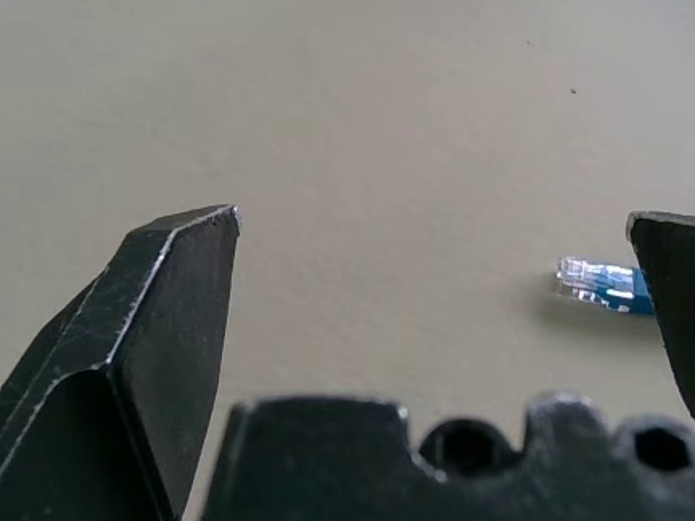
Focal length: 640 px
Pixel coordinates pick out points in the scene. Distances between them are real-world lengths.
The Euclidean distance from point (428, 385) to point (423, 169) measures 7.3 centimetres.
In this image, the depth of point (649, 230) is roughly 9.6 centimetres.
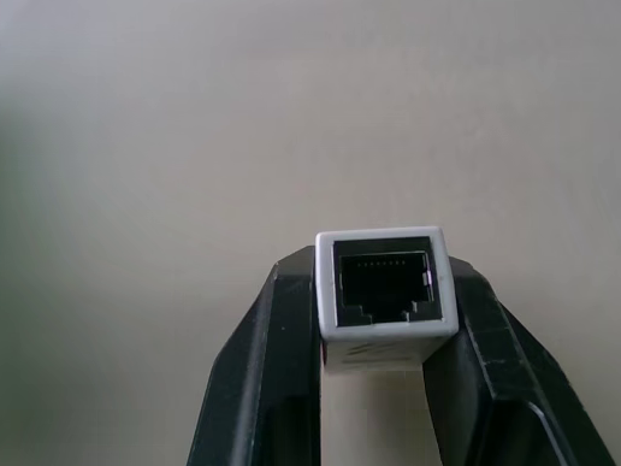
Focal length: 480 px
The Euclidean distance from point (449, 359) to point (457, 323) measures 0.7 centimetres.
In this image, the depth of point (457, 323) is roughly 7.0 centimetres.
